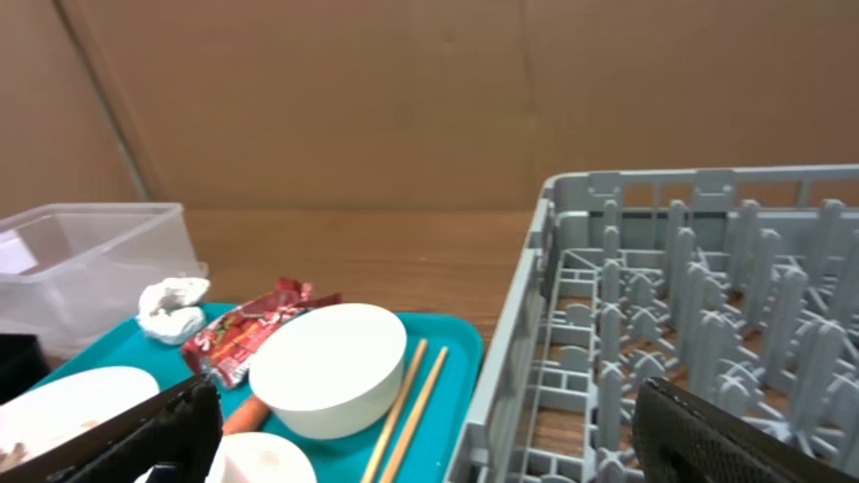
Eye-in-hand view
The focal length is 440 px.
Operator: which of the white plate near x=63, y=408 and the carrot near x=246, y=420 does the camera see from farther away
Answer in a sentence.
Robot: Comparing how far the white plate near x=63, y=408 and the carrot near x=246, y=420 are from the camera, the farther is the white plate.
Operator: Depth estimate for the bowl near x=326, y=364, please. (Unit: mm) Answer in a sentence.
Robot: The range from the camera to the bowl near x=326, y=364 is 336 mm.
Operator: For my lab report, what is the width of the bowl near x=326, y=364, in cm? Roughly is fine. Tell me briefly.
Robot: The breadth of the bowl near x=326, y=364 is about 11 cm.
